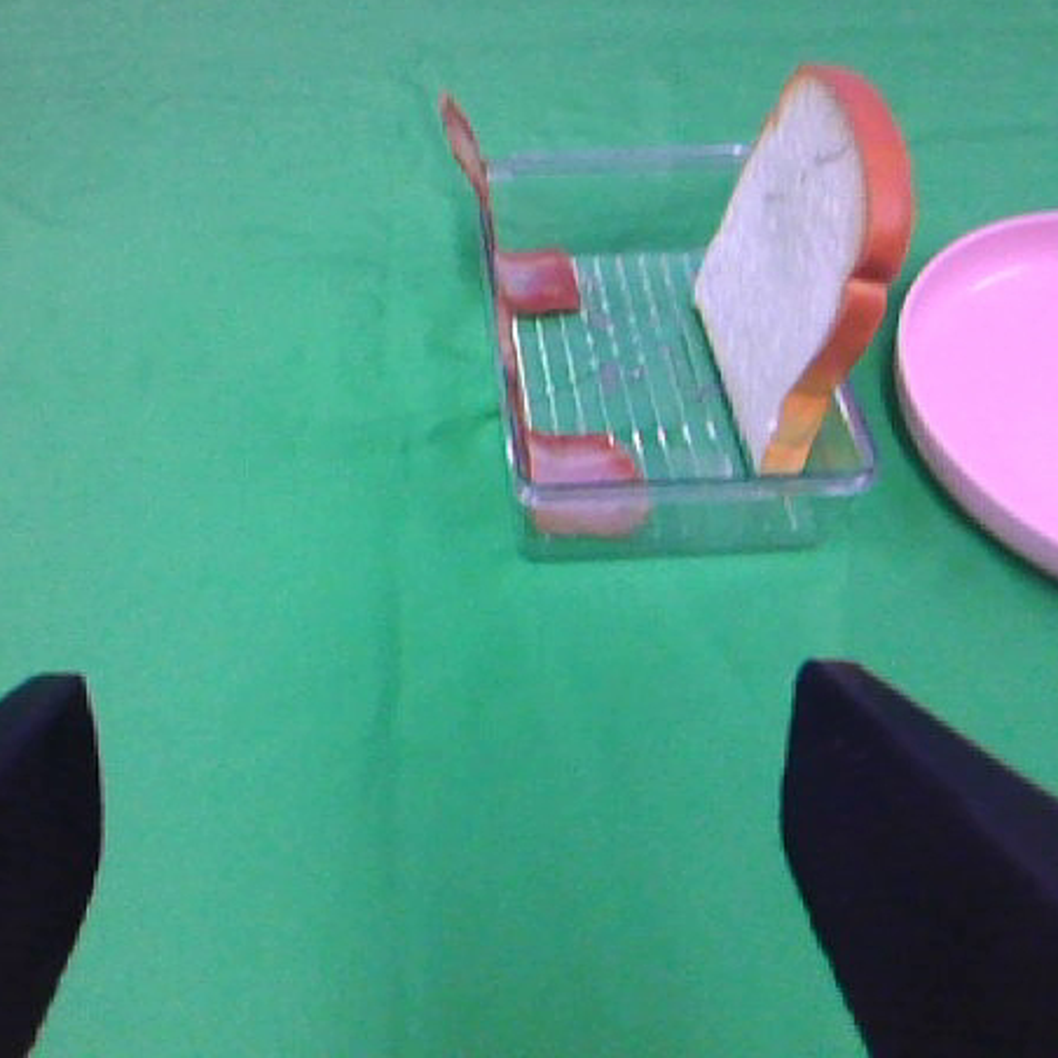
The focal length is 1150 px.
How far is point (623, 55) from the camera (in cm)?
66.8
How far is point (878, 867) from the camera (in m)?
0.100
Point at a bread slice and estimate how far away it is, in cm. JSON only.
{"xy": [804, 260], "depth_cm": 42.8}
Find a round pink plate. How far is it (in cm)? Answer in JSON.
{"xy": [1042, 345], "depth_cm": 51.6}
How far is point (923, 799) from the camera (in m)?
0.092
